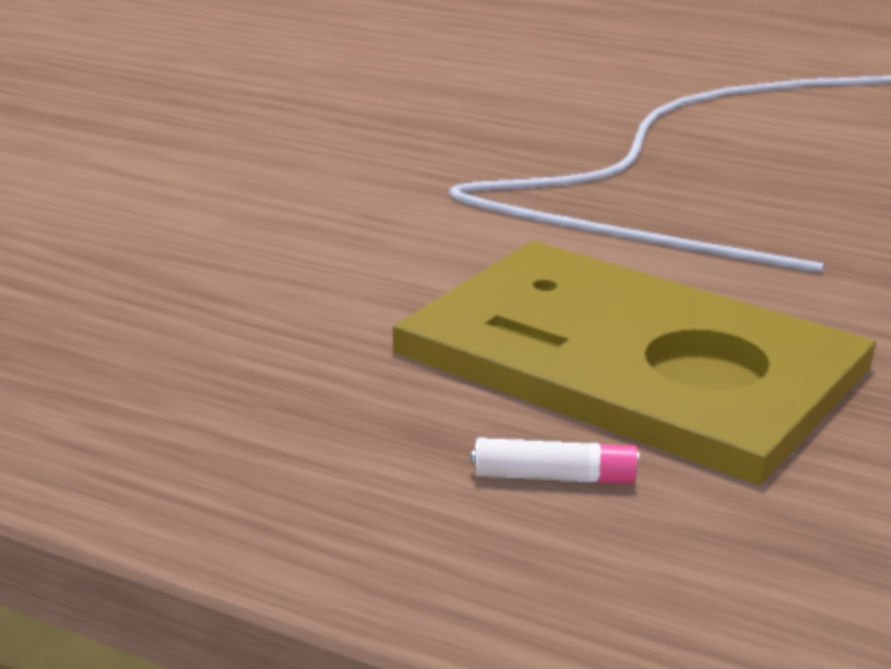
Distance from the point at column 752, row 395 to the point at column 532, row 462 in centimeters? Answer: 7.4
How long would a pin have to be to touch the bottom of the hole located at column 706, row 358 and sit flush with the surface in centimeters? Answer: 0.8
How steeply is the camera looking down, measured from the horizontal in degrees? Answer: 28
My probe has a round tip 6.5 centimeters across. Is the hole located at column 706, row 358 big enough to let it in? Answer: Nope
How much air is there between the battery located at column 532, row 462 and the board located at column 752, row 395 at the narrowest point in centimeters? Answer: 1.4
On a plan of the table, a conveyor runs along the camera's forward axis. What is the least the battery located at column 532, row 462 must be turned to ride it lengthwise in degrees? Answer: 87
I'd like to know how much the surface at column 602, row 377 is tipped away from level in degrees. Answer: 0
